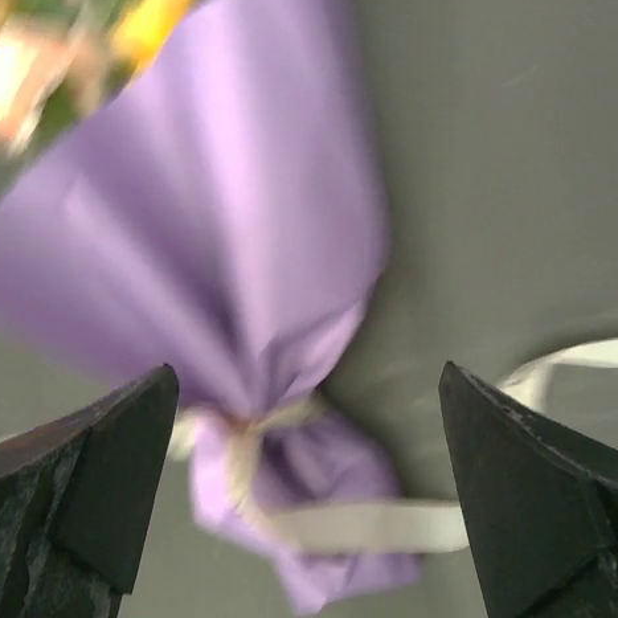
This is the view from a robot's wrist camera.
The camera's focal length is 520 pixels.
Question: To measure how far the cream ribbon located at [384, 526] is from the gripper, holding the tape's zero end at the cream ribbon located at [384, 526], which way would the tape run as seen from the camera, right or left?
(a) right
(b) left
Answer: (b)

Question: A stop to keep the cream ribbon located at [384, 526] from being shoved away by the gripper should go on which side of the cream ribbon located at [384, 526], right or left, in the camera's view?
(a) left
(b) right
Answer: (b)

